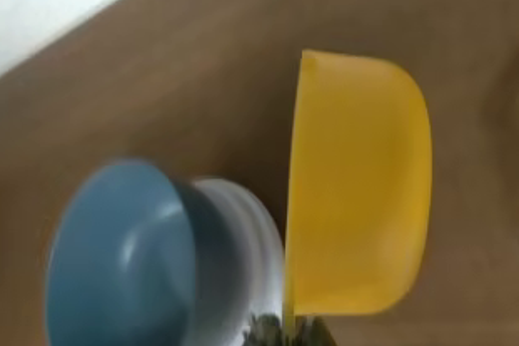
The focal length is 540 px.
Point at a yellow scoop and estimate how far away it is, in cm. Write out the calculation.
Location: (359, 193)
Opposite edges: (352, 313), (367, 60)
Span in pixels = sqrt((367 - 352)^2 + (313 - 60)^2) = 253 px
Real span ≈ 4.8 cm
Depth = focal length * real span / span in pixels = 540 * 4.8 / 253 = 10.2 cm
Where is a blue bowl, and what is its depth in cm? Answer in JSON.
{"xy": [144, 269], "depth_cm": 43.8}
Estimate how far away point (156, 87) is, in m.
0.551
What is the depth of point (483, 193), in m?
0.335
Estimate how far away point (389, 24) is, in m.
0.403
